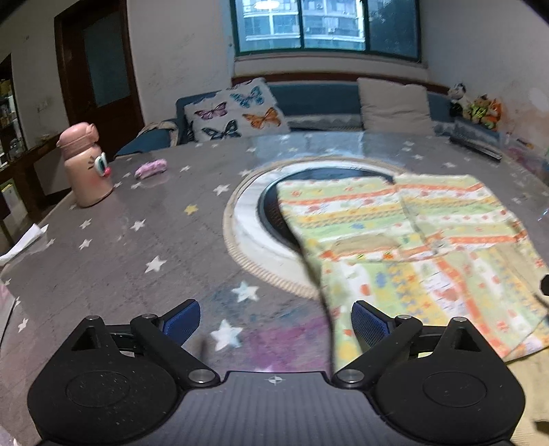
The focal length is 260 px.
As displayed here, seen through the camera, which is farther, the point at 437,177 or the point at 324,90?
the point at 324,90

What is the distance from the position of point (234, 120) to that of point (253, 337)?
156.3 centimetres

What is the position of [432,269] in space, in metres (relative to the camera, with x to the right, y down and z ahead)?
(0.130, 0.025, 0.182)

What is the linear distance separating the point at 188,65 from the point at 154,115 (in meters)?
0.53

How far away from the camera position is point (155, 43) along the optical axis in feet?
4.60

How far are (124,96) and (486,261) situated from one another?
108.99 inches

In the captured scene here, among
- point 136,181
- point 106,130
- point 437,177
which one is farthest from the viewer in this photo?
point 106,130

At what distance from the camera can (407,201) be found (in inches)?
11.85

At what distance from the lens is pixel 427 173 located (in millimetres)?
374

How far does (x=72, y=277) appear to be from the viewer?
0.23 metres

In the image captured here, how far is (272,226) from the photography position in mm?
282

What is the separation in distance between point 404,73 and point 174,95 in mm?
2328

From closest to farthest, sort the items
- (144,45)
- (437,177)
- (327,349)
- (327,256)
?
(327,349) → (327,256) → (437,177) → (144,45)

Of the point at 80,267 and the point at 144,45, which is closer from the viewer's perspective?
the point at 80,267

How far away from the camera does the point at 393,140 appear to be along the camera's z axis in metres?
0.52

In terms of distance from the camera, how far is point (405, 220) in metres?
0.27

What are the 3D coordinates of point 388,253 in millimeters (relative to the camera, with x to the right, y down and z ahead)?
(105, 13, 224)

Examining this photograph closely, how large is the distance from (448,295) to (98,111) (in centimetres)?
291.7

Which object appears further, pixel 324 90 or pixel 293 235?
pixel 324 90

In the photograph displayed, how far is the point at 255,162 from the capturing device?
433 mm

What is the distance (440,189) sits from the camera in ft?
1.04

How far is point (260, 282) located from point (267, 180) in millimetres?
205

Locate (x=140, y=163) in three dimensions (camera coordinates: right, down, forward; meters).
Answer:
(-0.326, -0.182, 0.518)
